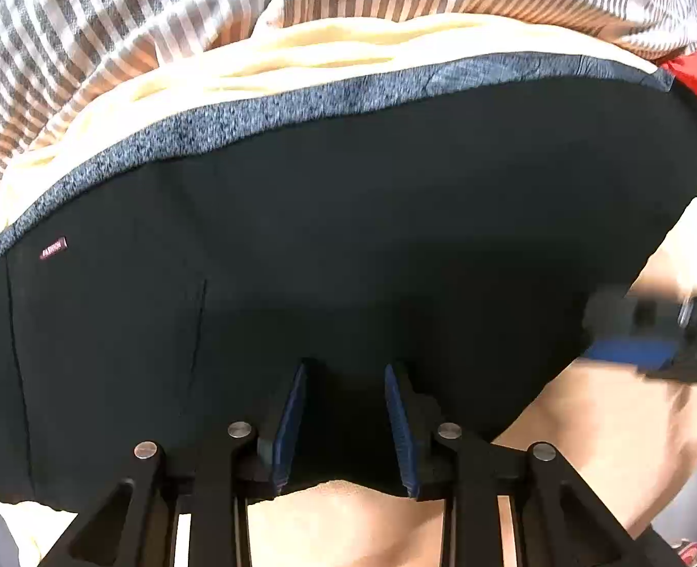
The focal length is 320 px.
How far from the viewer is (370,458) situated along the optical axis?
0.368ft

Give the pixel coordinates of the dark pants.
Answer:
(343, 247)

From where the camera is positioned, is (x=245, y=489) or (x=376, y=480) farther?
(x=376, y=480)

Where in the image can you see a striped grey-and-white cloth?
[87,42]

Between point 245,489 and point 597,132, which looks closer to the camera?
point 245,489

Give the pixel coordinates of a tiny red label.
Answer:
[54, 248]

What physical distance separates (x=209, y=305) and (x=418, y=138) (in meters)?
0.12

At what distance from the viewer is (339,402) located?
11.6 centimetres

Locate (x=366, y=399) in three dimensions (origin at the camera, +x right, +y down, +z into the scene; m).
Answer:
(0.007, 0.045, 0.117)

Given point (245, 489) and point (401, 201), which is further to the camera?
point (401, 201)

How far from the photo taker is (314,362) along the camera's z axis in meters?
0.12

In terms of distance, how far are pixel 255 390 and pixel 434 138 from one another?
14.0 cm

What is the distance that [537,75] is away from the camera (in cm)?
14.9

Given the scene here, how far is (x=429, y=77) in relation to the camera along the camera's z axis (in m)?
0.14

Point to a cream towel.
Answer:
(292, 57)

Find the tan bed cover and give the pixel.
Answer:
(368,544)

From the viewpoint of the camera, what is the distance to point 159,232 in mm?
131

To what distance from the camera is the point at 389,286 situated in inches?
4.94

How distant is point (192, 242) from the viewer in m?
0.13

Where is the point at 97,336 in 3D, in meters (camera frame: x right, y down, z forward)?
(-0.125, 0.026, 0.119)

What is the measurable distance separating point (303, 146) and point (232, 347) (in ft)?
0.32

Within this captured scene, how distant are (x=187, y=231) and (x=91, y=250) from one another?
0.07 metres
